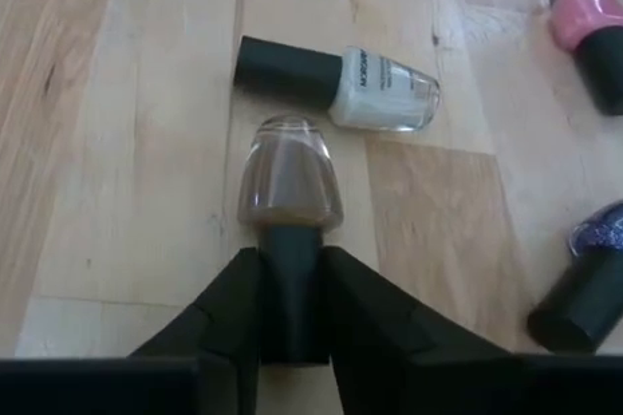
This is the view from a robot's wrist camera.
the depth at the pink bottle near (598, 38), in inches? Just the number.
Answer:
6.2
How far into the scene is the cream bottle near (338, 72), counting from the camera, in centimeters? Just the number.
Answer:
12.4
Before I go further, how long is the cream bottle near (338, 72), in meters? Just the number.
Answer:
0.061
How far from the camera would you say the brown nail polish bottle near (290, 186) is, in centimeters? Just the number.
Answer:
10.6
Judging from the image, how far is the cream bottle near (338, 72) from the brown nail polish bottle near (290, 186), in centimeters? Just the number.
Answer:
4.0
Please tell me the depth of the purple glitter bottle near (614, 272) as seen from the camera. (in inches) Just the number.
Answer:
4.4
